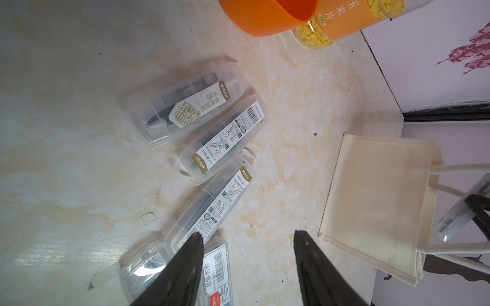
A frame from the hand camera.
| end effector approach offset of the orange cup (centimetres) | 16 |
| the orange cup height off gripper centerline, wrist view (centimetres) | up 12 |
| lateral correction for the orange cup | right |
